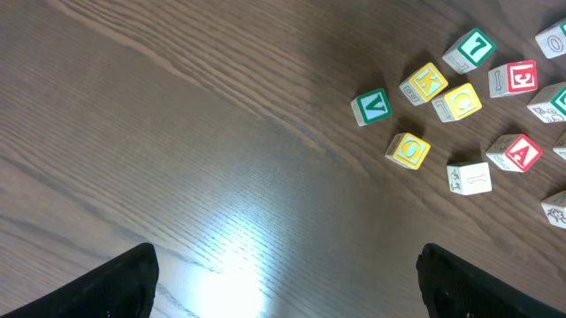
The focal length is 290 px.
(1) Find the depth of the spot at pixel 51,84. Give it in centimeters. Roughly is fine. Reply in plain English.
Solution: The spot at pixel 51,84 lies at roughly 34 centimetres from the camera.
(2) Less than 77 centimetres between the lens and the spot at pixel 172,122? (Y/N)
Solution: Y
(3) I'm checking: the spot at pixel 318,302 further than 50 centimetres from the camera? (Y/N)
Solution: N
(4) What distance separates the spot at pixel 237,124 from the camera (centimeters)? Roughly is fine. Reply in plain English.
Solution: The camera sees the spot at pixel 237,124 at a depth of 33 centimetres.
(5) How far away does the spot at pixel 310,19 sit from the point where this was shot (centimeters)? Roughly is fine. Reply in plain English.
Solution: Looking through the camera, the spot at pixel 310,19 is about 32 centimetres away.
